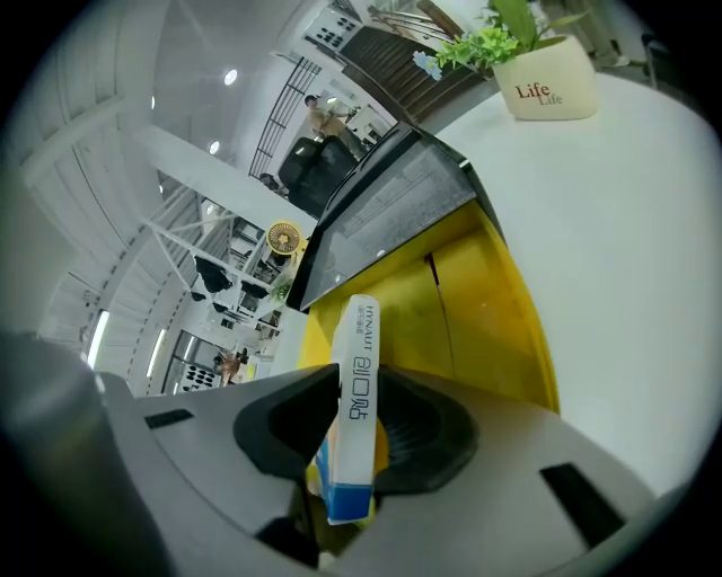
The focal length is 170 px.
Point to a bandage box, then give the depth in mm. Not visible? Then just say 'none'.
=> 361,373, 94 mm
